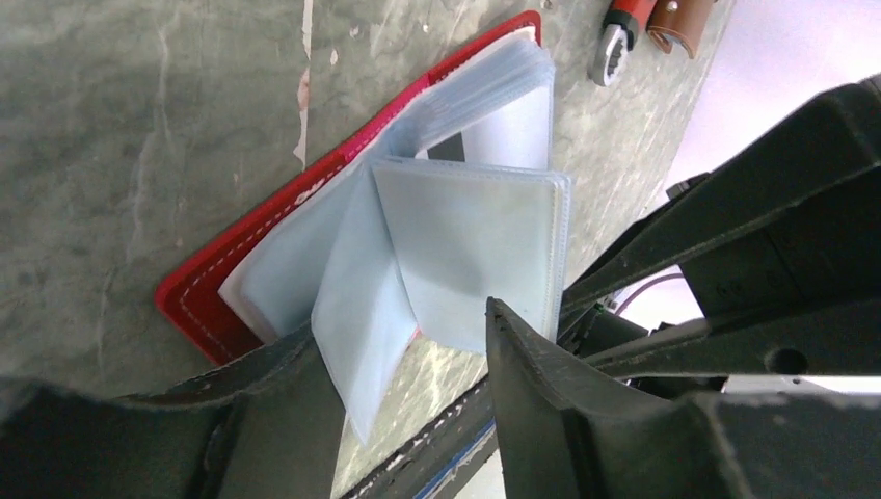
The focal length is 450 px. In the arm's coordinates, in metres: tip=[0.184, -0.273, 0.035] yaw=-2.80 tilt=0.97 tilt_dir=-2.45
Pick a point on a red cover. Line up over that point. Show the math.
Red cover: pixel (191, 304)
Where the gripper would land: (382, 285)
Gap right in the picture ≈ -0.058 m
Gap up in the picture ≈ 0.027 m (as if seen from straight overhead; perspective puts the point's pixel below the landing spot)
Picture right, in the arm's axes = (cos(yaw), sin(yaw)) = (cos(-2.80), sin(-2.80)) = (-0.942, -0.335)
Picture up, in the arm's axes = (-sin(yaw), cos(yaw)) = (0.335, -0.942)
Move = gap right × picture right + gap up × picture up = -0.058 × (-0.942, -0.335) + 0.027 × (0.335, -0.942) = (0.064, -0.006) m
Target = tip + move = (0.184, -0.273) + (0.064, -0.006) = (0.248, -0.279) m
Distance to move = √(0.064² + (-0.006)²) = 0.064 m
Lined up before moving (within 0.02 m)? 0.064 ≥ 0.02, so no
